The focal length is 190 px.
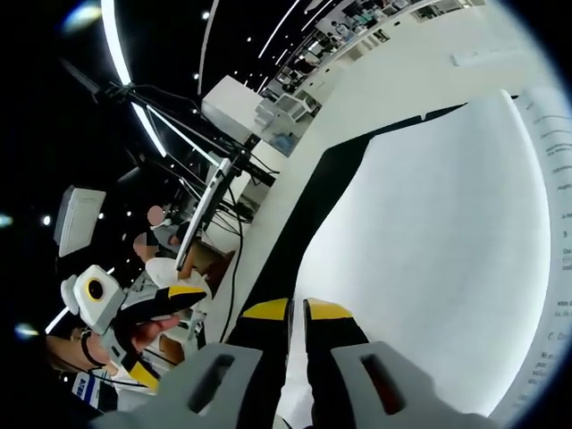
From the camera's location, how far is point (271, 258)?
0.842 ft

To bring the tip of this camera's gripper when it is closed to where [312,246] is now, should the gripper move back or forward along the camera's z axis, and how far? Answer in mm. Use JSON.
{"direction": "forward", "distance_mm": 69}

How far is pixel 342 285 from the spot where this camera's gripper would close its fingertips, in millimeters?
35

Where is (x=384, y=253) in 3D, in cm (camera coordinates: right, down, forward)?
(6.1, 2.3, 11.5)

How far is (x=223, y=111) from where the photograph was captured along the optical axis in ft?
11.70

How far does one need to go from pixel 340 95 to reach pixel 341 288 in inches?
20.22

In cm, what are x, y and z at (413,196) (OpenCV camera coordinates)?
(8.6, -1.6, 11.6)

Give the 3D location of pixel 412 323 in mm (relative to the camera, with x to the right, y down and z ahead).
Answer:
(61, 54, 72)

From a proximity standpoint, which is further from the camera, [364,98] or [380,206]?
[364,98]

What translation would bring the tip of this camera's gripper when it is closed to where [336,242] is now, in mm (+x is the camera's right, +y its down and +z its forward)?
(34, -40, 39)

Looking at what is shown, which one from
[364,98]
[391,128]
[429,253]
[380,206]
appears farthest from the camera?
[364,98]

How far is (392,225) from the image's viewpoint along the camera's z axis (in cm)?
12.0

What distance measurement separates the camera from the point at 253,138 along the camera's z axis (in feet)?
13.26

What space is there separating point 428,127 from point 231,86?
495.0 cm

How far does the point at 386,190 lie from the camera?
143 mm

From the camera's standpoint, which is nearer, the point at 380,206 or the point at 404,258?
the point at 404,258

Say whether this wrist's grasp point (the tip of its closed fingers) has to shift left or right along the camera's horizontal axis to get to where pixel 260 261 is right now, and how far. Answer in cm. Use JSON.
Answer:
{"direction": "left", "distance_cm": 5.5}

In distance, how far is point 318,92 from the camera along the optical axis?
2.27m

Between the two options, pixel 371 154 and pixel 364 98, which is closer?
pixel 371 154

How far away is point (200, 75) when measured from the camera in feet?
8.69

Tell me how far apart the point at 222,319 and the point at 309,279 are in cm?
22.0

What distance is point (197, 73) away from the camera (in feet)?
8.52

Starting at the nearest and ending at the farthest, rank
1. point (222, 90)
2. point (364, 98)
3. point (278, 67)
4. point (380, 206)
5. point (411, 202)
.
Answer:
1. point (411, 202)
2. point (380, 206)
3. point (364, 98)
4. point (222, 90)
5. point (278, 67)

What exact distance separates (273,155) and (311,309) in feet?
6.04

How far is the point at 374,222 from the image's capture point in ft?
0.45

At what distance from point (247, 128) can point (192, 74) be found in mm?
1803

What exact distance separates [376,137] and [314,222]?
0.13m
